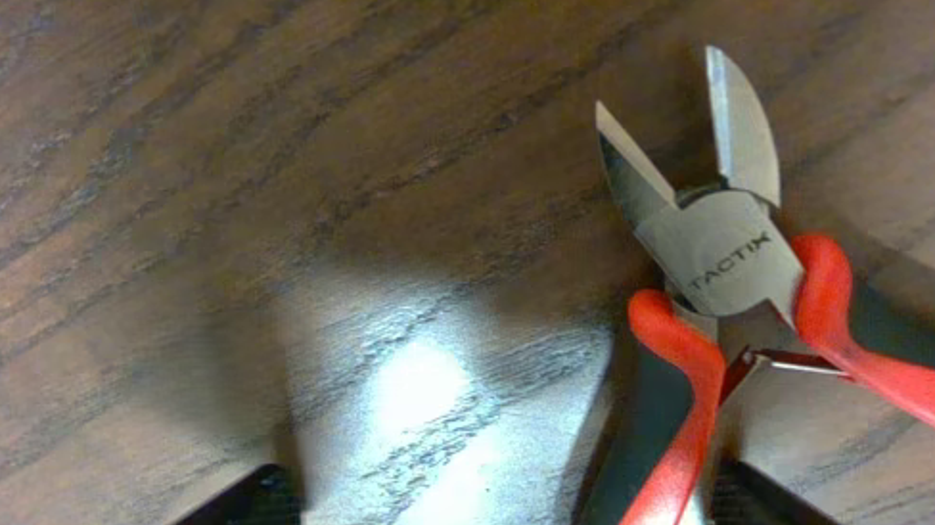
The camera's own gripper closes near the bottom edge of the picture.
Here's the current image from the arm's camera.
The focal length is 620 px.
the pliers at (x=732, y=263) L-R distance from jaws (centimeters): right 3
